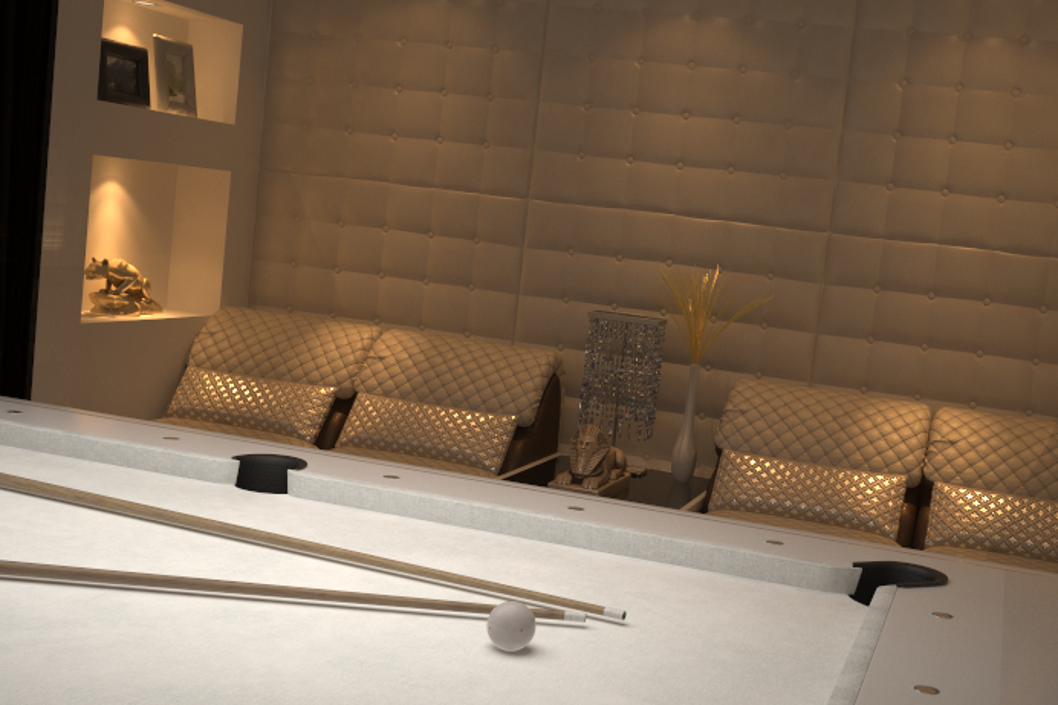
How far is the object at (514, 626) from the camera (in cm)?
156.9
